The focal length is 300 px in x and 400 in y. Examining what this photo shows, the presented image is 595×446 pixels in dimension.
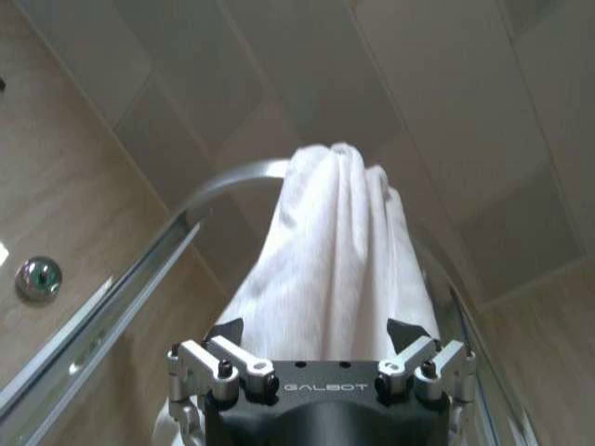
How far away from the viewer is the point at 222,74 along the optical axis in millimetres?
979

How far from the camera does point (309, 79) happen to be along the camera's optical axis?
3.046 feet

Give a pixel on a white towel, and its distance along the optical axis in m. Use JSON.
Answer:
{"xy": [335, 251], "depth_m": 0.312}

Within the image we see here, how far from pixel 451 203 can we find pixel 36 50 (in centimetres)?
145.5

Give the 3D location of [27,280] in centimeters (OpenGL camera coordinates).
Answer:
(-70.1, -10.3, -77.2)

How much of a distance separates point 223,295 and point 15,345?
0.671 metres

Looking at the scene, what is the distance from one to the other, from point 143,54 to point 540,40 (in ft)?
3.839

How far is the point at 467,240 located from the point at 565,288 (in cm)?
30.1

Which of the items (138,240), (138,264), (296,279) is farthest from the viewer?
(138,240)

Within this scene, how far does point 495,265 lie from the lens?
3.329ft

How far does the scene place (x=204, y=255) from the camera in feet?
4.129

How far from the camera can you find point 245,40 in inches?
36.37

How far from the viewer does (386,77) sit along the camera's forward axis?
2.886ft

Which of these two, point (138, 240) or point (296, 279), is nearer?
point (296, 279)

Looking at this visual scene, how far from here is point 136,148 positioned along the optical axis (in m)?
1.151

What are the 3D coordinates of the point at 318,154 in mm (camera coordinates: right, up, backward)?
(33, 101, -560)

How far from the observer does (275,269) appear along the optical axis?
275mm

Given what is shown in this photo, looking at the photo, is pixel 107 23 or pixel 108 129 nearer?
pixel 107 23
